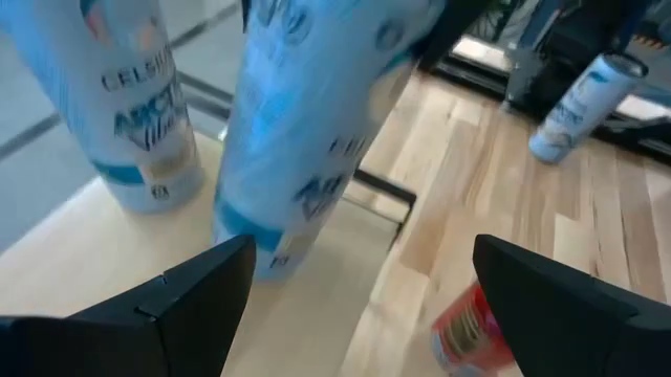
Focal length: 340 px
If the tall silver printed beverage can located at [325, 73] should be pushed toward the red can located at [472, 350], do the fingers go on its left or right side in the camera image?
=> Left.
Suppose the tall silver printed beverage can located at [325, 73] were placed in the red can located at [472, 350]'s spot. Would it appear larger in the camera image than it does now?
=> No.
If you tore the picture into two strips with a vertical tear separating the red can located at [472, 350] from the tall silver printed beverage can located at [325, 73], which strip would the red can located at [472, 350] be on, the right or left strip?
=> Right.
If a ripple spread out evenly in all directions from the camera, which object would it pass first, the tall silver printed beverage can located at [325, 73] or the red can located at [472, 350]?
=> The tall silver printed beverage can.
